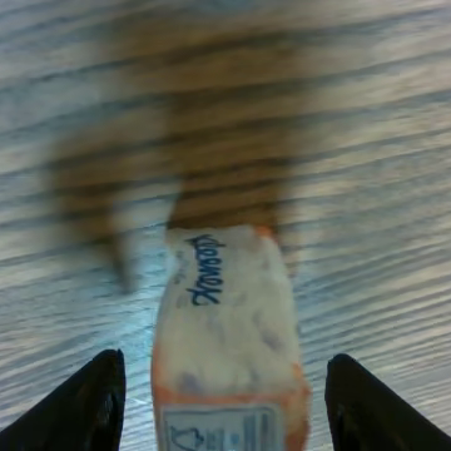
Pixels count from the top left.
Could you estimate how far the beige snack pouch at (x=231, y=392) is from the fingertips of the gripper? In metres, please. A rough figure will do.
0.02 metres
